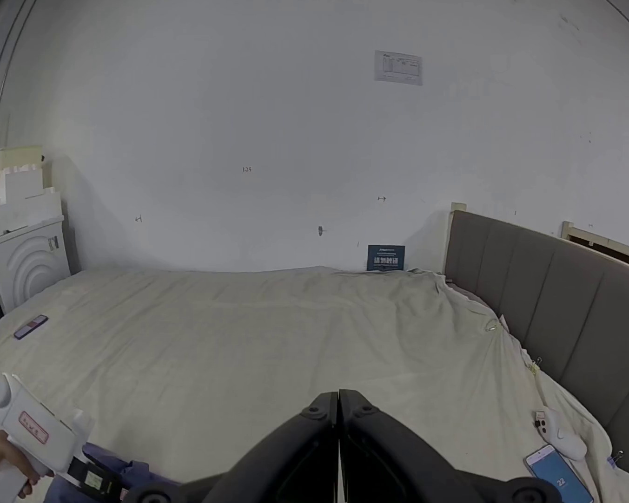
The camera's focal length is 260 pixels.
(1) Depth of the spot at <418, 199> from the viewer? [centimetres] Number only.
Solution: 115.4
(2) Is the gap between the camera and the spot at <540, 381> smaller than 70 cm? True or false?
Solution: True.
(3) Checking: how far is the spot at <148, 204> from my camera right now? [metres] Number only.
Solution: 1.225
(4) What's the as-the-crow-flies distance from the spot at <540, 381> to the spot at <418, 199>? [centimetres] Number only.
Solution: 94.2
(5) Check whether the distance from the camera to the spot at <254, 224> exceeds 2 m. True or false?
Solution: False.
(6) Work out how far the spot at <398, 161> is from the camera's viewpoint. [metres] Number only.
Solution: 1.120
